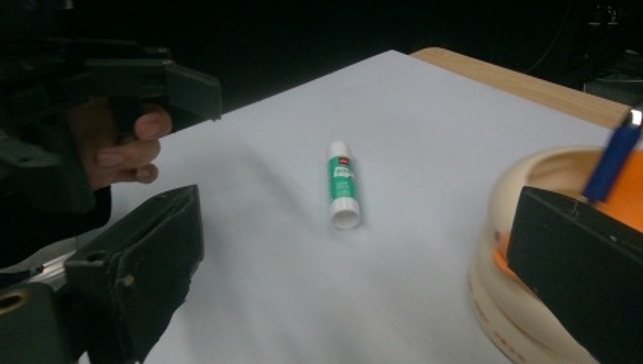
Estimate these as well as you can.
Consider two claims. First: the glue stick near (345, 199) is farther from the lens than the blue pen near (625, 135). Second: the blue pen near (625, 135) is farther from the lens than the glue stick near (345, 199). Which one is correct, the second claim or the first claim? the first claim
First claim: the blue pen near (625, 135) is closer to the camera than the glue stick near (345, 199). Second claim: the glue stick near (345, 199) is closer to the camera than the blue pen near (625, 135). Which should be rejected, the first claim or the second claim? the second claim
Pulling a string tight with the glue stick near (345, 199) as the anchor and the blue pen near (625, 135) as the far end, which way does it stretch in the image, left or right? right
To put the blue pen near (625, 135) at the image centre by turning the camera, should the camera turn left or right? right
